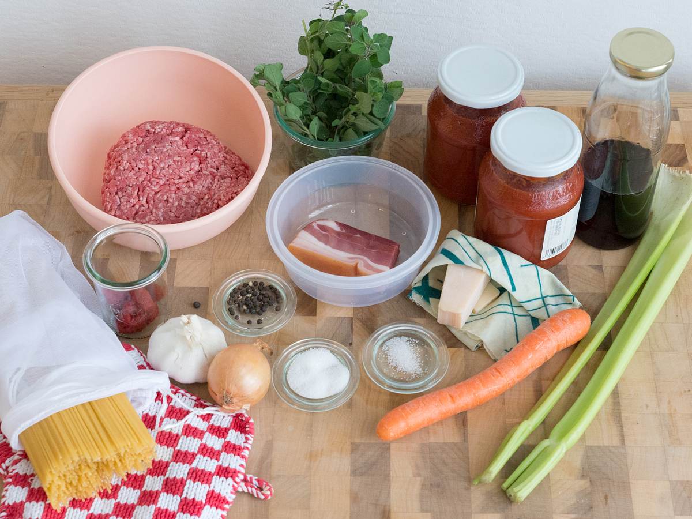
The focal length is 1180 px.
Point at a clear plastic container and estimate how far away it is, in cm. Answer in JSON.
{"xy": [359, 209], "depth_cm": 115.4}
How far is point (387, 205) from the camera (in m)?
1.148
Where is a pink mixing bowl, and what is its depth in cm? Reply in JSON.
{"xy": [145, 101], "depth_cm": 117.7}
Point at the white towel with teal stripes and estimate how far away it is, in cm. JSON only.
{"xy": [512, 300], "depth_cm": 107.3}
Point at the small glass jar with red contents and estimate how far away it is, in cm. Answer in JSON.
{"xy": [531, 185], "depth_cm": 101.8}
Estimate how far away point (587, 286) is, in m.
1.091
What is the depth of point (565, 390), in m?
1.030
